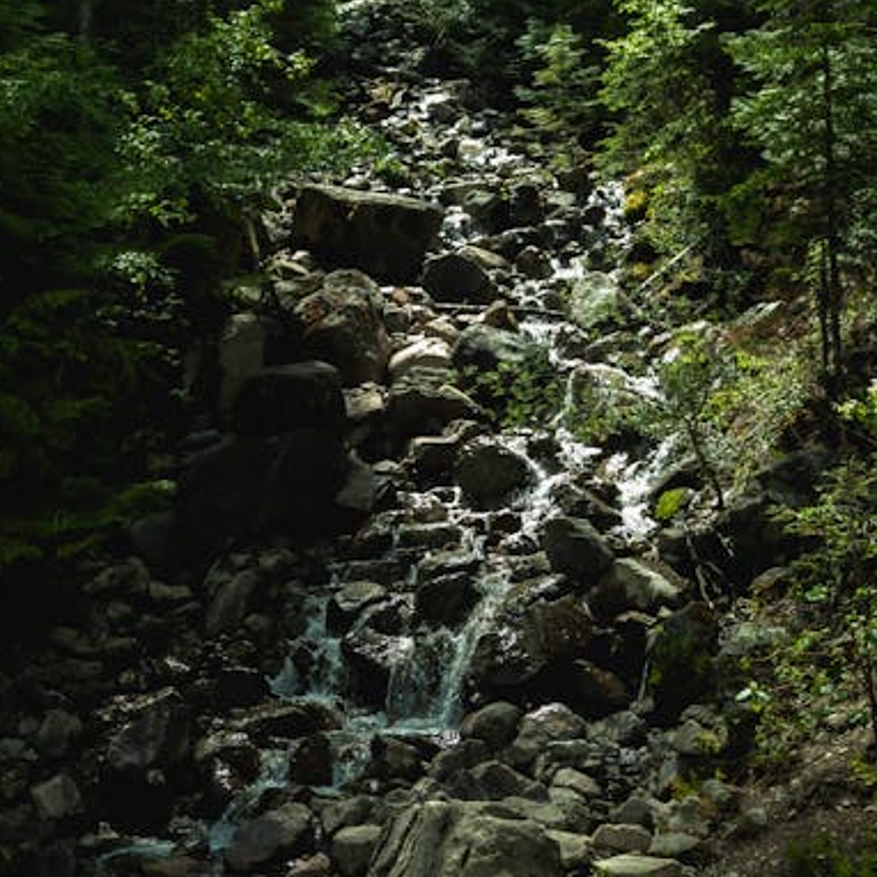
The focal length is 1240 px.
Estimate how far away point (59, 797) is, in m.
7.02
